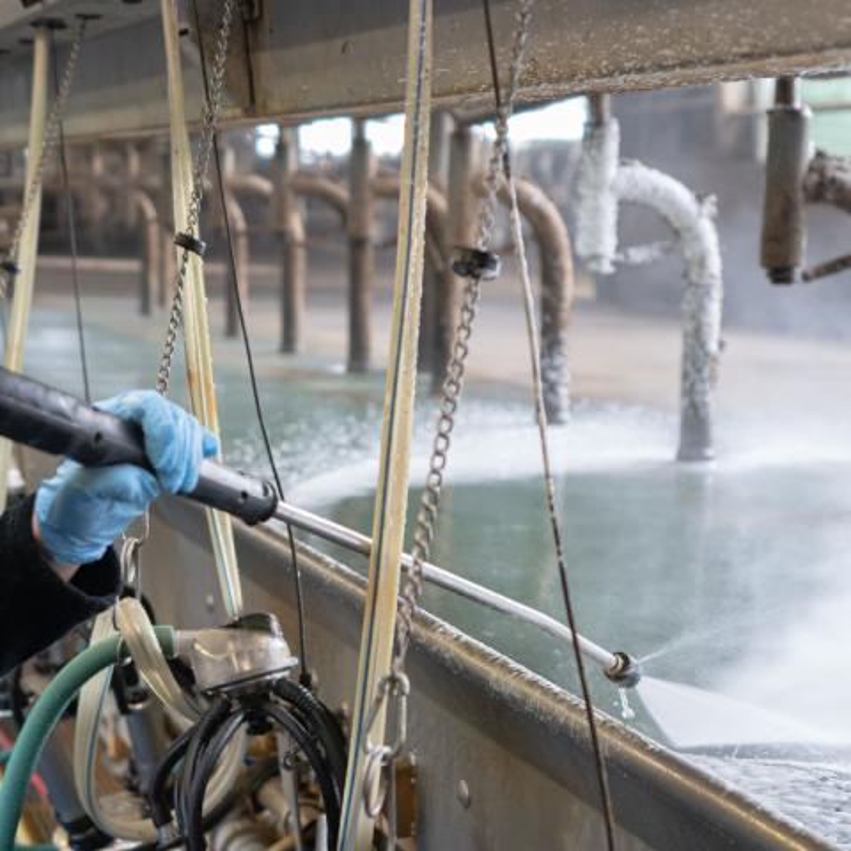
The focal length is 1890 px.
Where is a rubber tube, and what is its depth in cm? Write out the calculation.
Pixel: (163, 692)
Opposite edges: (133, 600), (135, 841)
Apparent size = sqrt((135 - 133)^2 + (841 - 600)^2) = 241 px
Physical size ≈ 24.9 cm
Depth = focal length * physical size / apparent size = 1890 * 24.9 / 241 = 195.3 cm
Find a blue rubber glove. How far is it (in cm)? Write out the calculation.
Pixel: (121, 486)
Opposite edges: (45, 546), (194, 417)
Apparent size = sqrt((194 - 45)^2 + (546 - 417)^2) = 197 px
Physical size ≈ 17.0 cm
Depth = focal length * physical size / apparent size = 1890 * 17.0 / 197 = 163.1 cm
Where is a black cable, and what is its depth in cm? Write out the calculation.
Pixel: (71, 229)
Opposite edges: (50, 31), (89, 403)
Apparent size = sqrt((89 - 50)^2 + (403 - 31)^2) = 374 px
Physical size ≈ 48.8 cm
Depth = focal length * physical size / apparent size = 1890 * 48.8 / 374 = 246.6 cm
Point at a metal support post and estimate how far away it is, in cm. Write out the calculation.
Pixel: (360, 247)
Opposite edges: (360, 119), (360, 371)
Apparent size = 371 - 119 = 252 px
Physical size ≈ 56.0 cm
Depth = focal length * physical size / apparent size = 1890 * 56.0 / 252 = 420.0 cm
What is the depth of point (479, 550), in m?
2.62
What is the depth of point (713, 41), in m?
1.68
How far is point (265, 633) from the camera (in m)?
1.84
